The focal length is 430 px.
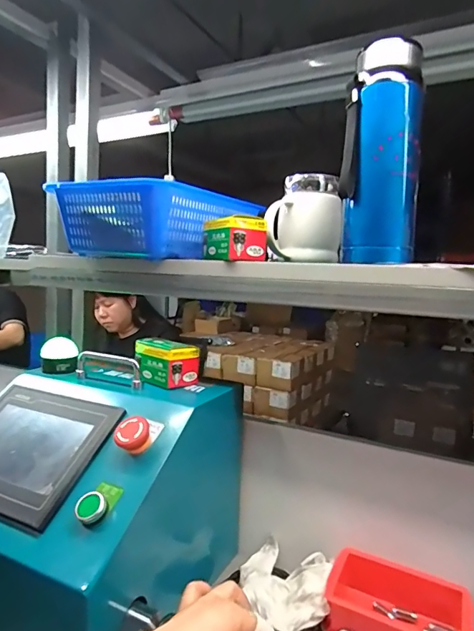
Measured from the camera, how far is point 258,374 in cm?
231.2

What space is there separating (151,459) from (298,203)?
1.189 ft

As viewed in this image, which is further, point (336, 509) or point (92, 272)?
point (92, 272)

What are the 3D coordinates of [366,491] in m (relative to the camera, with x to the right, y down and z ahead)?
(0.169, 0.228, 0.559)

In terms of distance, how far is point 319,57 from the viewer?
32.78 inches

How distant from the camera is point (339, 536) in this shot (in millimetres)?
572

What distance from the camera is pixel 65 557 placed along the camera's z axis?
1.309ft

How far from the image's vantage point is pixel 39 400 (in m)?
0.560

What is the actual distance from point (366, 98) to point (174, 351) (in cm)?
36.6

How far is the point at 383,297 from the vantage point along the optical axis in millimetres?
440

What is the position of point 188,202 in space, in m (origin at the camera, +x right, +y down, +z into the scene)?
(-0.064, -0.149, 0.568)

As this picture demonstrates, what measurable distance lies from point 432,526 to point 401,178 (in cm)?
40.7

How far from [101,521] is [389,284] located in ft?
1.195

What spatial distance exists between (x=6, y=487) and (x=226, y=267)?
0.341m

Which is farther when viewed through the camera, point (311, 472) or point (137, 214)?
point (311, 472)

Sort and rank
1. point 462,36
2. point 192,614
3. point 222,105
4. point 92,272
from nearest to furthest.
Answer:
point 192,614, point 92,272, point 462,36, point 222,105

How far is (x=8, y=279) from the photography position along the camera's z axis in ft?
2.618

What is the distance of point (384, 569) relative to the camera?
1.765 feet

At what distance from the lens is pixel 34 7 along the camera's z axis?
778mm

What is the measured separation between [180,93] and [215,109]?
0.101m

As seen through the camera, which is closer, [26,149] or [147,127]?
[147,127]

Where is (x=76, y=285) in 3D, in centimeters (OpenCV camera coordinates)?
(-24.7, -4.6, 66.3)

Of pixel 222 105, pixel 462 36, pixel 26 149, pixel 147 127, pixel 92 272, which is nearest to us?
pixel 92 272
